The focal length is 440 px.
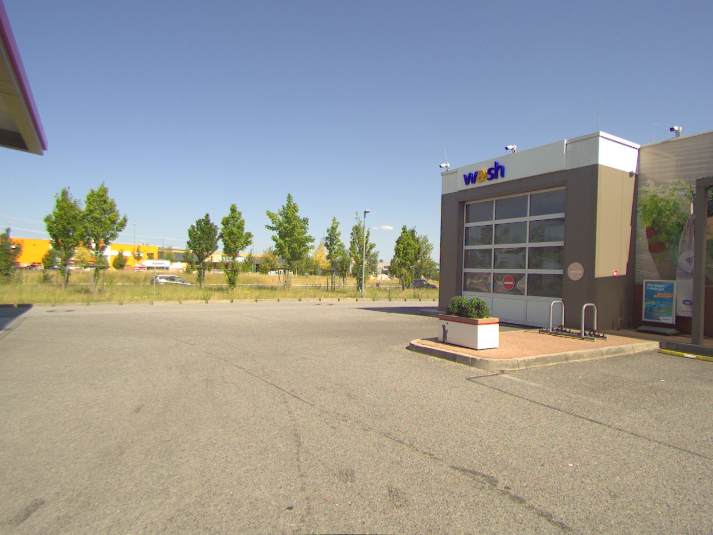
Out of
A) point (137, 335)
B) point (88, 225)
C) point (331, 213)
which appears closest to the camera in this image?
point (137, 335)

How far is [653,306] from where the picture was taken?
1009 centimetres

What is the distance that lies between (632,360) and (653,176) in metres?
5.58

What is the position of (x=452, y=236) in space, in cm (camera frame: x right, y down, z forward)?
(302, -94, 1393)

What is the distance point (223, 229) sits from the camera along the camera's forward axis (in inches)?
1004

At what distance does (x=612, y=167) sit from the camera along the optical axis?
10.5 m

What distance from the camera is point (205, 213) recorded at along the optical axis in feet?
104

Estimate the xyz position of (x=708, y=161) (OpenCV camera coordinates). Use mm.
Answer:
(7673, -2214, 9721)

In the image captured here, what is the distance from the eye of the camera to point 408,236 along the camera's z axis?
3529cm

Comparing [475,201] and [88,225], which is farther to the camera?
[88,225]

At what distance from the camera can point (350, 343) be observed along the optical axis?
8.18m

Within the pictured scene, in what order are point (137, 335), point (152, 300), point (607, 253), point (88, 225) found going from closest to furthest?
point (137, 335)
point (607, 253)
point (152, 300)
point (88, 225)

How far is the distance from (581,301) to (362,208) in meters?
18.7

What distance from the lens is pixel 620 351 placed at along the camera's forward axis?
7835 millimetres

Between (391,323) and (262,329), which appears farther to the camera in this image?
(391,323)

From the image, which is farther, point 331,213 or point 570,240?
point 331,213

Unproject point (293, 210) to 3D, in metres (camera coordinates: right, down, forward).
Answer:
(-5.03, -4.32, 34.68)

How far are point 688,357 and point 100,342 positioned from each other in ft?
34.5

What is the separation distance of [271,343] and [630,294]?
884 cm

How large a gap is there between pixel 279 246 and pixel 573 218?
23220 mm

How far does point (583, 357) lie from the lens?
23.9ft

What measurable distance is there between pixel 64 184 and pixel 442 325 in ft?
85.4

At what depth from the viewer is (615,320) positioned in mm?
10461
